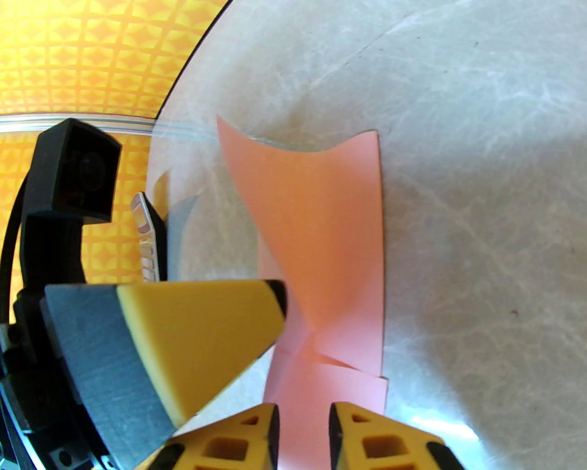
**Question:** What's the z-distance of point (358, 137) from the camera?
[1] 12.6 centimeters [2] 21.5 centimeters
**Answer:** [1] 12.6 centimeters

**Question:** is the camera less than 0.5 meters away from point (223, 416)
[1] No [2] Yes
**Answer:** [2] Yes

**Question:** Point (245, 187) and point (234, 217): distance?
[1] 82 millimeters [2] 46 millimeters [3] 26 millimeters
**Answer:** [3] 26 millimeters

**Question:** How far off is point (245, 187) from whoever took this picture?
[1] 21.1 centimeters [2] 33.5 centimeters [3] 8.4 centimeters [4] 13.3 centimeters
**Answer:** [1] 21.1 centimeters

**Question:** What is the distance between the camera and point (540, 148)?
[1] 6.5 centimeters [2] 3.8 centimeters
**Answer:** [1] 6.5 centimeters

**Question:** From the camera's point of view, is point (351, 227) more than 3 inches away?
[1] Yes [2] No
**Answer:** [1] Yes

